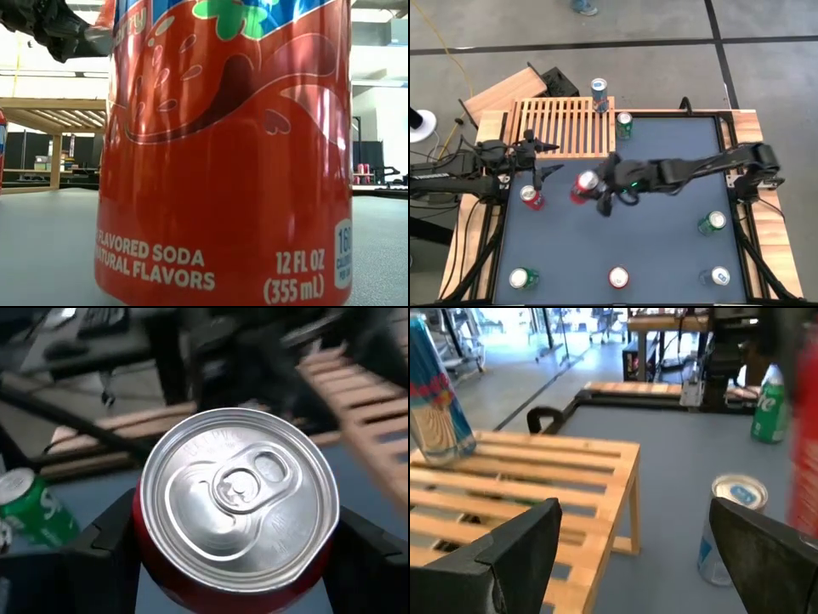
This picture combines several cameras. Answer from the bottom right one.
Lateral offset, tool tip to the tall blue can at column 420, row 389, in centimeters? It comes to 18.1 cm to the left.
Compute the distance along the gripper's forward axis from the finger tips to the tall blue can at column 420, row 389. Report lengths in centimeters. 15.6 cm along the approach axis.
